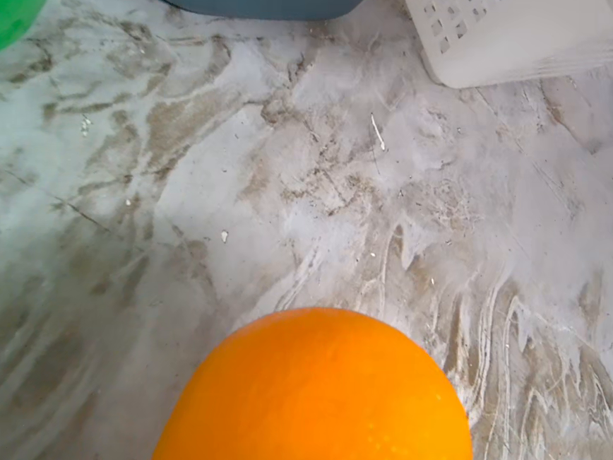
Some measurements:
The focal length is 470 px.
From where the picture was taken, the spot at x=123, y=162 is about 161 millimetres away.
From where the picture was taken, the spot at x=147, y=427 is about 141 millimetres away.
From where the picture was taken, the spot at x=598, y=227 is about 370 millimetres away.
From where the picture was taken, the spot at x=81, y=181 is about 150 millimetres away.
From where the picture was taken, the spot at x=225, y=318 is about 166 millimetres away.
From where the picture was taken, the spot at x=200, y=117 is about 184 millimetres away.
